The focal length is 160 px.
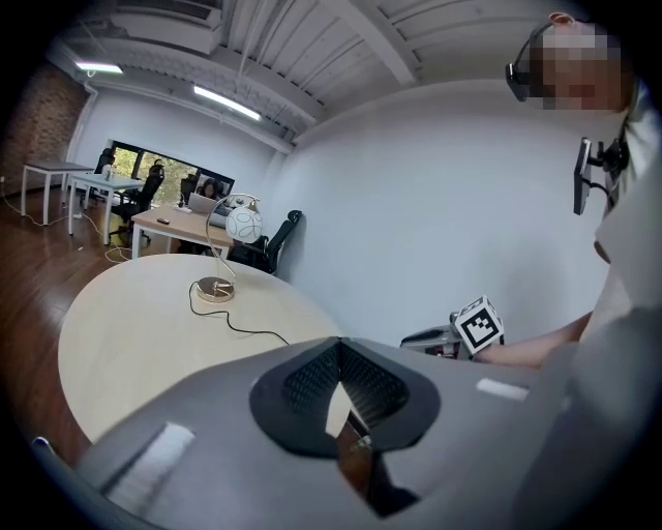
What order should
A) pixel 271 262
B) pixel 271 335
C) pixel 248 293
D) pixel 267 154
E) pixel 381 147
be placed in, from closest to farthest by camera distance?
pixel 271 335 → pixel 248 293 → pixel 381 147 → pixel 271 262 → pixel 267 154

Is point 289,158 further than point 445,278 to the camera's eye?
Yes

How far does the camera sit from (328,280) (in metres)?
1.286

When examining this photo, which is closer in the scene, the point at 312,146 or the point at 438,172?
the point at 438,172

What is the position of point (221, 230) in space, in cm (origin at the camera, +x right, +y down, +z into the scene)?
(-101.8, -31.3, 123.4)

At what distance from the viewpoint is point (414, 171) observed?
35.15 inches

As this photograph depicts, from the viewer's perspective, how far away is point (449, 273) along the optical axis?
0.677m

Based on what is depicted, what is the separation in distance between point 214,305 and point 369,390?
0.601m

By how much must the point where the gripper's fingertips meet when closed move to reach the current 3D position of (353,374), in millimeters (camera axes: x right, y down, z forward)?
(5, 19, -20)

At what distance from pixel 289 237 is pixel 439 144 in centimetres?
178.8

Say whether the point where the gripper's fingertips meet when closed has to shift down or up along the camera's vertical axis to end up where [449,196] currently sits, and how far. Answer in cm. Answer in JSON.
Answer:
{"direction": "up", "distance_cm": 43.8}

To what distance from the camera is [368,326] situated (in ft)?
3.102

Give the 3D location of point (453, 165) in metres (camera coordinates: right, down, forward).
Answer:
(0.716, -0.595, 0.705)

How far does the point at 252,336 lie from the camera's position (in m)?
0.440

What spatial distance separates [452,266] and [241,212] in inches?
36.80

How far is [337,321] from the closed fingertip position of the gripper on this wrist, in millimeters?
1091

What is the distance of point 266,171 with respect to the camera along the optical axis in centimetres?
322.7

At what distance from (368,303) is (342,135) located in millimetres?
1931

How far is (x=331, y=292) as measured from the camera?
1238 millimetres

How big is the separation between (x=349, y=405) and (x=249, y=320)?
0.421 m

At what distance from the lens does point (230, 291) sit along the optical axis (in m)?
0.553

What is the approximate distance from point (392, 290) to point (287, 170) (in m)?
2.896

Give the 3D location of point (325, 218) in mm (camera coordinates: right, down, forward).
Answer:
(-80, -441, 1472)

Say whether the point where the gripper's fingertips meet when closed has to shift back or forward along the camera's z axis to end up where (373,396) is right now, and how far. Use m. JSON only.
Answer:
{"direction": "back", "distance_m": 0.039}

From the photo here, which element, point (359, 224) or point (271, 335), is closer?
point (271, 335)

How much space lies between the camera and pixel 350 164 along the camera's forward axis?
1375 mm

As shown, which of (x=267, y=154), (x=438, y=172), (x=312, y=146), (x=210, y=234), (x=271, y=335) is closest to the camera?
(x=271, y=335)
